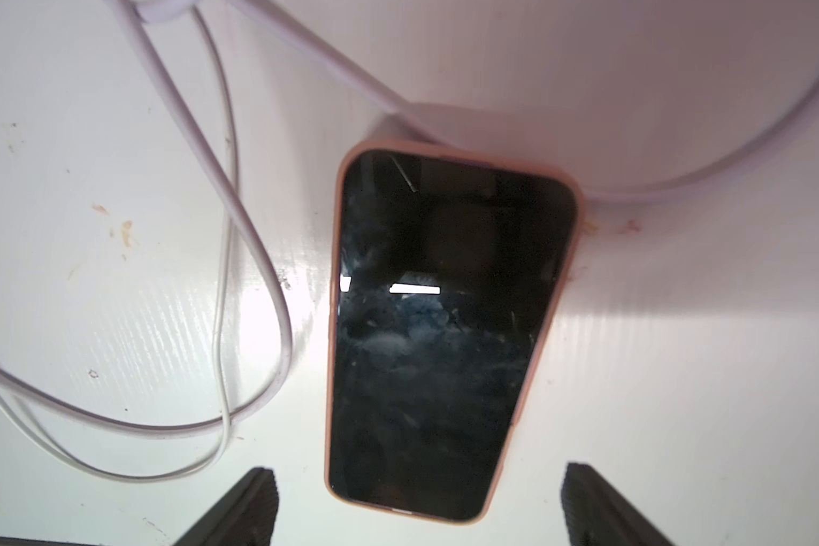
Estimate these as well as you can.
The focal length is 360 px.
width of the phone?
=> About 7.5 centimeters
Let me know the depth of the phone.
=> About 11.1 centimeters
